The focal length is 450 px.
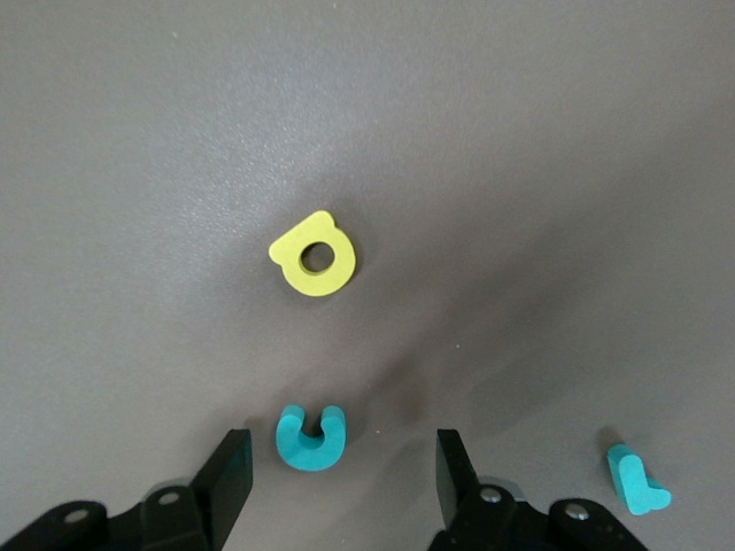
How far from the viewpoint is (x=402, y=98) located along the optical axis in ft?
0.476

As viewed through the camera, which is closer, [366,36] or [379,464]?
[366,36]

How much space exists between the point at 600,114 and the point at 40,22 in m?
0.181

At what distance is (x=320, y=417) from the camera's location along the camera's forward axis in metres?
0.161

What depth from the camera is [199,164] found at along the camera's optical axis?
146 millimetres

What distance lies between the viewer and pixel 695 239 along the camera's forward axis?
0.156 meters

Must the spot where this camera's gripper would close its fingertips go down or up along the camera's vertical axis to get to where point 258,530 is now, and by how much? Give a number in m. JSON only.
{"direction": "down", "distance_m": 0.033}

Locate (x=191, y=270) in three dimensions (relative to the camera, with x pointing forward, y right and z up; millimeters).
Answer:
(152, -61, 4)

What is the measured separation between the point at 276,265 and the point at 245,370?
0.129 ft

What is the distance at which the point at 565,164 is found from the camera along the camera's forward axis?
0.150m

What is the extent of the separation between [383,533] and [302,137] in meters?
0.149

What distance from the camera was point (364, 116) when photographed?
0.478ft

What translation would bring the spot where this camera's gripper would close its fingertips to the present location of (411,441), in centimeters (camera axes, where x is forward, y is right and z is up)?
(0.0, 2.5, 0.3)

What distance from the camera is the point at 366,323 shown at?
6.17 inches

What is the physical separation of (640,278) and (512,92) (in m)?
0.079

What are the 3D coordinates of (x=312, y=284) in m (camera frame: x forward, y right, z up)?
(0.149, -0.019, -0.001)

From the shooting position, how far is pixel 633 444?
0.551 feet

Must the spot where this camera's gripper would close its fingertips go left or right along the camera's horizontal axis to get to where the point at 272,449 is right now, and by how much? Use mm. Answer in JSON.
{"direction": "left", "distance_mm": 26}

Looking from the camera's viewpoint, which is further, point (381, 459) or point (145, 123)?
point (381, 459)

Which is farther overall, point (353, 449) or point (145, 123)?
point (353, 449)

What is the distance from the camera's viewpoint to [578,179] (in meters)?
0.151

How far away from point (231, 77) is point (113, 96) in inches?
1.52

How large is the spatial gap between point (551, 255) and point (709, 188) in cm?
5.9

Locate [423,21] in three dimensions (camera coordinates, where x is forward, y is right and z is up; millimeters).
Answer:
(142, 17, 83)

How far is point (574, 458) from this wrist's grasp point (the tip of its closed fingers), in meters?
0.088
